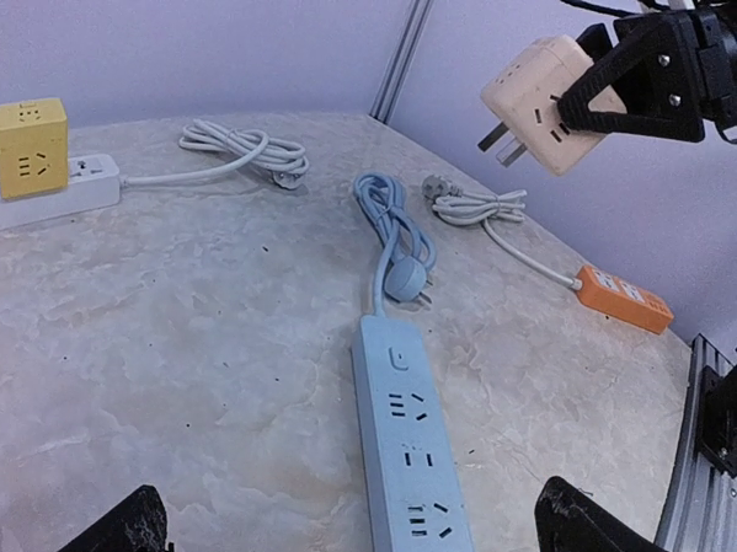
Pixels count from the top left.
You're looking through the wrist camera. How would you move to aim straight at the plug at pixel [540, 105]?

I'd say 3.8 in right and 3.5 in up.

Are the gripper and the strip at pixel [416, 461] aligned to within 2 in? (Y/N)

N.

How far is the plug at pixel [540, 105] in front of your fingers, counting only the gripper's forward direction?

The plug at pixel [540, 105] is 5.7 in ahead.

Along the line the hand is pointing, how far ahead of the fingertips does the strip at pixel [416, 461] lie?

Around 3.6 in to go.

